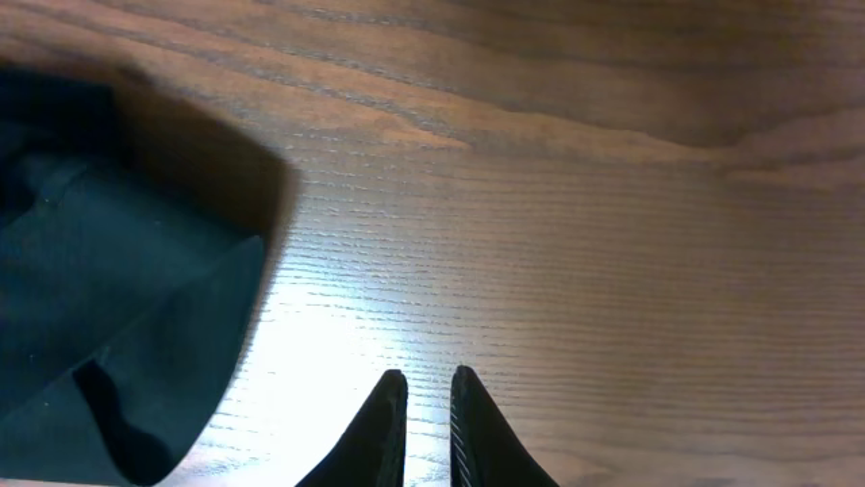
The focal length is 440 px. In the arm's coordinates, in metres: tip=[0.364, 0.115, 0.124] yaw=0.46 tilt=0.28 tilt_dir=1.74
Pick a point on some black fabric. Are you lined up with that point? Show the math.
Black fabric: pixel (130, 272)
Spot straight below the gripper: (408, 267)
Offset right in the picture ≈ -0.117 m
Offset up in the picture ≈ 0.007 m
Picture right, in the arm's axes = (cos(yaw), sin(yaw)) = (cos(0.46), sin(0.46)) = (0.896, 0.444)
Picture up, in the arm's axes = (-sin(yaw), cos(yaw)) = (-0.444, 0.896)
Move = offset right × picture right + offset up × picture up = -0.117 × (0.896, 0.444) + 0.007 × (-0.444, 0.896) = (-0.108, -0.046) m
Goal = tip + move = (0.364, 0.115) + (-0.108, -0.046) = (0.256, 0.069) m
Distance to move = √((-0.108)² + (-0.046)²) = 0.117 m
Lined up (within 0.02 m)? 0.117 ≥ 0.02, so no
